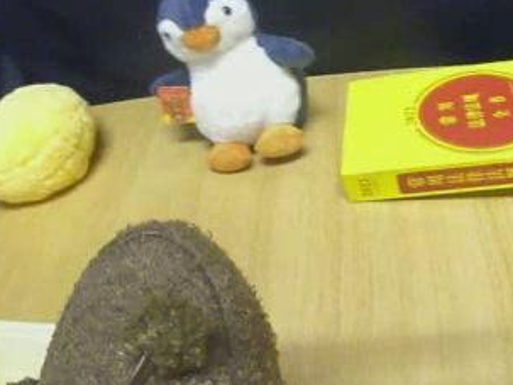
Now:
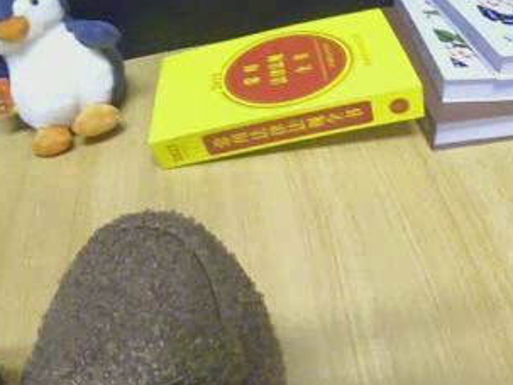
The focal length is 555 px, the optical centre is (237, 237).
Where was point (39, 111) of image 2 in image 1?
[221, 125]
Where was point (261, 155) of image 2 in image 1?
[452, 199]
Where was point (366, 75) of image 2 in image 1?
out of view
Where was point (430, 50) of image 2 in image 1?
out of view
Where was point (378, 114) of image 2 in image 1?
out of view
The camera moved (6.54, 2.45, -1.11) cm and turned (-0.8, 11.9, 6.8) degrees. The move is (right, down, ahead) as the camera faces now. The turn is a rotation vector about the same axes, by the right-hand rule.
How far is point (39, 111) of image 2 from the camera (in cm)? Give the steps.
In image 1: (221, 125)
Lens distortion: too large to triangulate
Estimated depth: about 56.0 cm
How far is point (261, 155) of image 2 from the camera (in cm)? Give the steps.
In image 1: (452, 199)
Lens distortion: too large to triangulate
Estimated depth: about 53.0 cm
